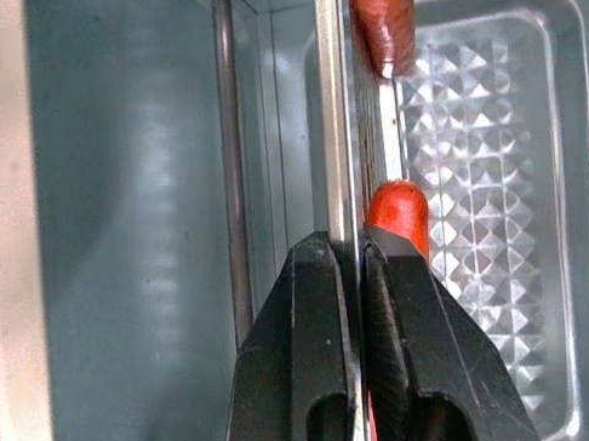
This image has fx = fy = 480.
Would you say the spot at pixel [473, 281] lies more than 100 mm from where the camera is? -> Yes.
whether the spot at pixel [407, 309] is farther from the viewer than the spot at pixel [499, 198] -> No.
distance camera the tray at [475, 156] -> Roughly 281 mm.
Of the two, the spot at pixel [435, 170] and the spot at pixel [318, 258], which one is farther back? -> The spot at pixel [435, 170].
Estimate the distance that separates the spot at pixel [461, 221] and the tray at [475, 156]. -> Roughly 39 mm.
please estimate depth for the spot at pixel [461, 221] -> Roughly 282 mm.
